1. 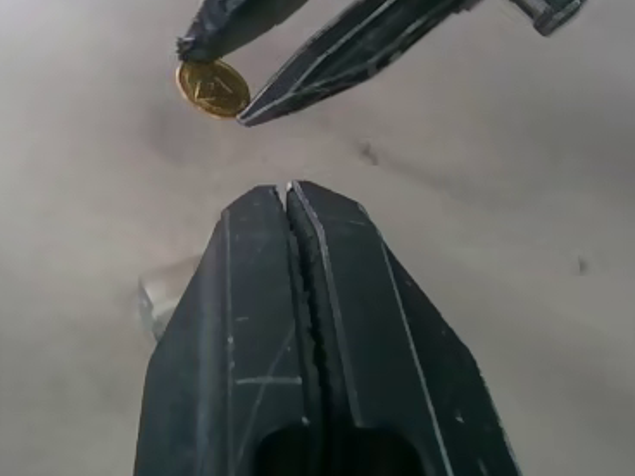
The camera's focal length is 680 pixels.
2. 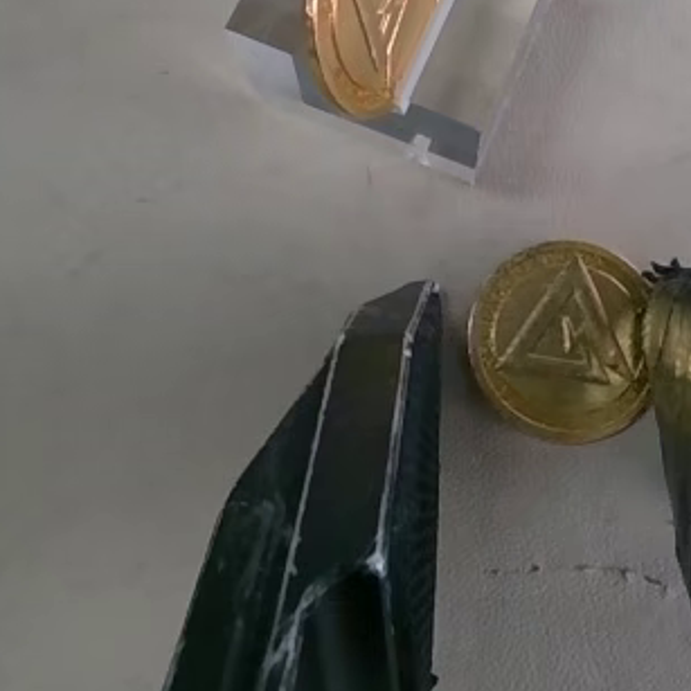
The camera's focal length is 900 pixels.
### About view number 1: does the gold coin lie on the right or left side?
left

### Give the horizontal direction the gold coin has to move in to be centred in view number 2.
left

